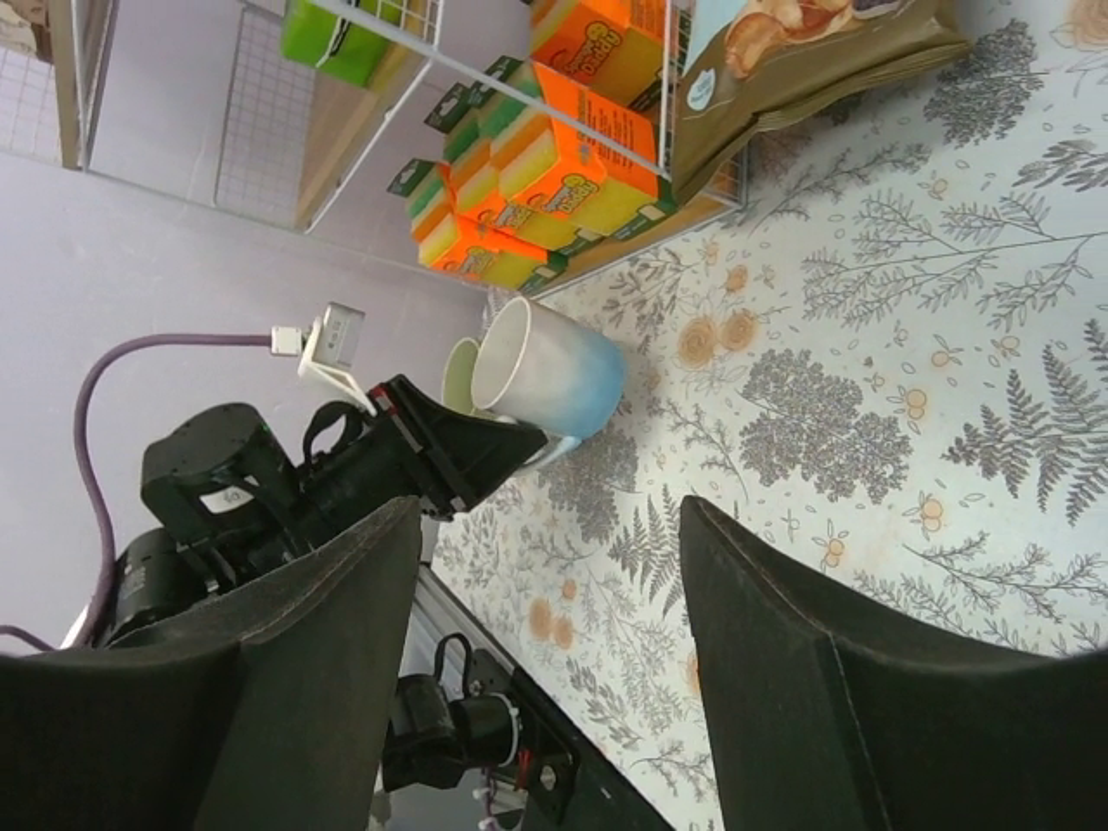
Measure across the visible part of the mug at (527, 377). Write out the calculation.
True size ≈ 11.7 cm
Opposite edges: (479, 353), (609, 418)
Size in pixels = sqrt((609 - 479)^2 + (418 - 353)^2) = 145 px
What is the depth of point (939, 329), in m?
0.361
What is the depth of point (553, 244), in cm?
62.6
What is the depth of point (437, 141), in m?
0.625
